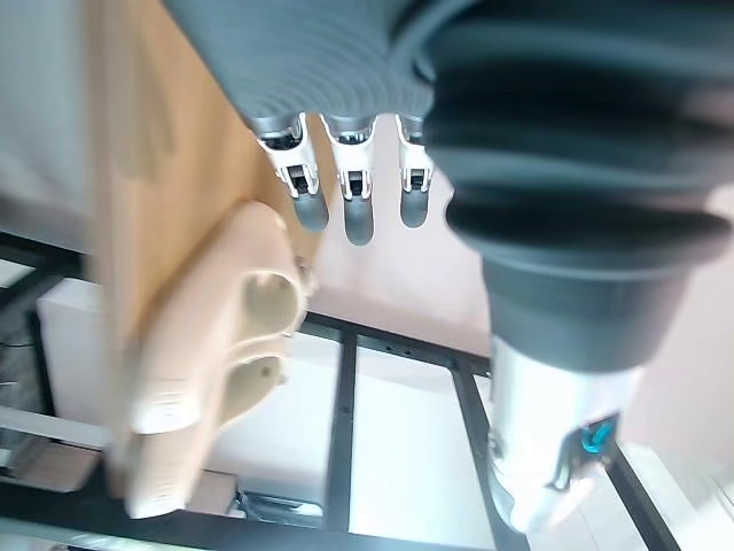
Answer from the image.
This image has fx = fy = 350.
**Depth check: which is nearer the camera, the point at 518,211 or the point at 276,326?
1: the point at 276,326 2: the point at 518,211**
2

**Depth check: which is nearer the camera, the point at 106,32 or the point at 468,36?
1: the point at 106,32 2: the point at 468,36**
2

**Depth check: which is nearer the camera, the point at 304,207 or the point at 244,82?
1: the point at 304,207 2: the point at 244,82**
2

**The point at 322,206 — depth?
1: 17.0 centimeters 2: 12.0 centimeters**
1

